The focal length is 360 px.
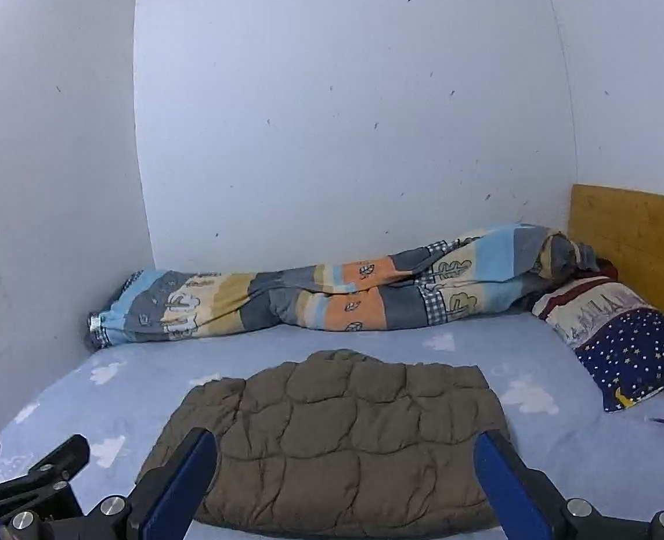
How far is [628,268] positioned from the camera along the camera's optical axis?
90.5 cm

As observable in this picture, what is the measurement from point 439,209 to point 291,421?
1163 millimetres

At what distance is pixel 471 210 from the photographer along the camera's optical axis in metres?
1.391

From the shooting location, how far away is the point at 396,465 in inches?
15.00

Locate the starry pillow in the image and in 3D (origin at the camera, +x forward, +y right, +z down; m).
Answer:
[642,348], at (0.540, 0.671, 0.132)

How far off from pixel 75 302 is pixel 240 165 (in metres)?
0.855

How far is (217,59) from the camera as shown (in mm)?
1336

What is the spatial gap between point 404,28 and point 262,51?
59.7 centimetres

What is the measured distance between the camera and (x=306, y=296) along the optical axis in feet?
3.467

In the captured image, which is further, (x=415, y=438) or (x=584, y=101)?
(x=584, y=101)

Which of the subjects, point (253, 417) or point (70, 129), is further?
point (70, 129)

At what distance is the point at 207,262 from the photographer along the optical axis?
5.133 feet

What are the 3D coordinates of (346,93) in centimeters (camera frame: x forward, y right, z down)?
(133.6, 5.3, -72.8)

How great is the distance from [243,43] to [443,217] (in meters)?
1.157

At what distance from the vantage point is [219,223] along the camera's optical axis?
151.9 centimetres

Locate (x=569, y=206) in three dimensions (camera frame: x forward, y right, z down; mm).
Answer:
(1326, 1042, -331)

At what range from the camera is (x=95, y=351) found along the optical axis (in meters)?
1.080

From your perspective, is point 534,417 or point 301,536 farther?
point 534,417
